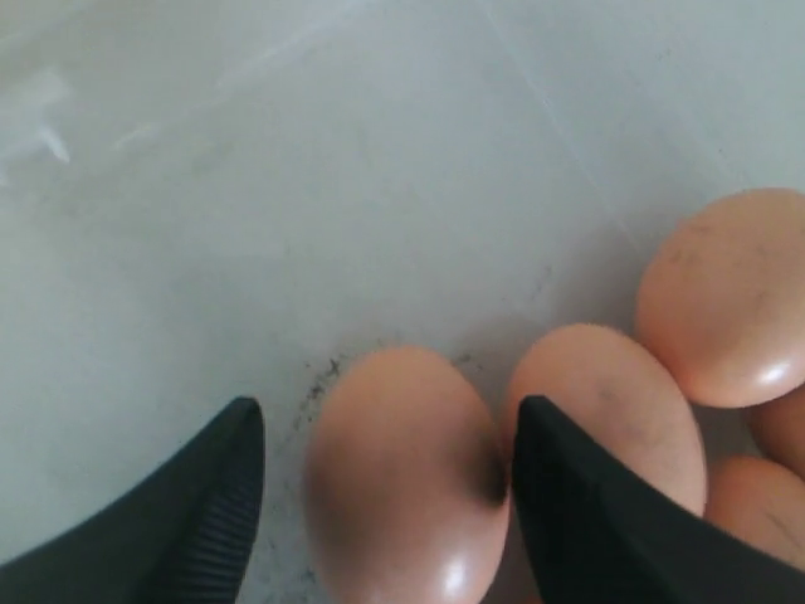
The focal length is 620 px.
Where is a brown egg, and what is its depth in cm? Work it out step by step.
Location: (406, 491)
Endpoints: (305, 475), (505, 475)
Size in pixels = 505 − 305 = 200 px
Physical size ≈ 4.0 cm
Depth = focal length × physical size ÷ size in pixels = 620 × 4.0 ÷ 200 = 12.4 cm
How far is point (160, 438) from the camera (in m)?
0.149
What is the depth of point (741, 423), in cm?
17.3
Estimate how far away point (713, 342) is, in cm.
13.2
